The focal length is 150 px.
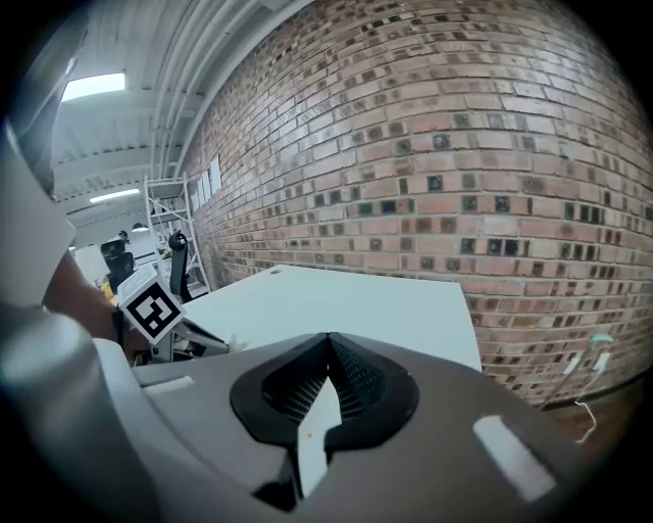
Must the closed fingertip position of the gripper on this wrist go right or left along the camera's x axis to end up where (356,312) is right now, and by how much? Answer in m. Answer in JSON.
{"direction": "right", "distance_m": 0.072}

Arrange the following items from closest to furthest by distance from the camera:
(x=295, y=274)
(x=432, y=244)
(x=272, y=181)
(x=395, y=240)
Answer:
(x=432, y=244) < (x=395, y=240) < (x=295, y=274) < (x=272, y=181)

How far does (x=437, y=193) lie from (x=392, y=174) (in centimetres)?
14.5

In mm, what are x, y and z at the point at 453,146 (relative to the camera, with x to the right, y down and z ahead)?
(345, -306, 299)

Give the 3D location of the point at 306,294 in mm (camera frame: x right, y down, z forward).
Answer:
(-68, 115, 457)

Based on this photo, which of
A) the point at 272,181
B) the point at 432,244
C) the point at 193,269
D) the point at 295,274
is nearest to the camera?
the point at 432,244

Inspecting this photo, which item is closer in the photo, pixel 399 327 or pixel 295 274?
pixel 399 327

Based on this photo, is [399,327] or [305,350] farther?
[399,327]

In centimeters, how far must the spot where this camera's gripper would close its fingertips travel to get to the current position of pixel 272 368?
5.0

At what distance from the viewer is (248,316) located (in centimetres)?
37.0

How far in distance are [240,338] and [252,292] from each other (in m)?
0.243

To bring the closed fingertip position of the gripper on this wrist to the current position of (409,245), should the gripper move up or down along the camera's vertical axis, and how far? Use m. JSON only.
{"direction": "up", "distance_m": 0.089}

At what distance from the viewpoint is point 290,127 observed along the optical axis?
555 mm

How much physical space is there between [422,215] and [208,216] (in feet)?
6.011

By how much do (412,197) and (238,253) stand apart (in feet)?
3.981

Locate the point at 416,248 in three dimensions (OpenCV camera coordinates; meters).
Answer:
(0.275, -0.026, 0.442)

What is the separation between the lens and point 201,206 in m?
1.441

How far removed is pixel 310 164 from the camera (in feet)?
1.843

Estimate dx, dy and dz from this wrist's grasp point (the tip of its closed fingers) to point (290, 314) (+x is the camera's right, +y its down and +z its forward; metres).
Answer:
(-0.090, 0.091, 0.260)

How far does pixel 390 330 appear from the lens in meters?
0.269

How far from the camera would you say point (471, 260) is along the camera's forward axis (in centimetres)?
35.5

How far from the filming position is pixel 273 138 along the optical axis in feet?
2.040

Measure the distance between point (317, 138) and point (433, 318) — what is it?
0.685 m

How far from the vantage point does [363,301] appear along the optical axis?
0.382 meters

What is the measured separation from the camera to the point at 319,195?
580 mm

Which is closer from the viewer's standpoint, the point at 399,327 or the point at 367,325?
the point at 399,327

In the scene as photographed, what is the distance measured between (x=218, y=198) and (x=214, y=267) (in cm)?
92.4
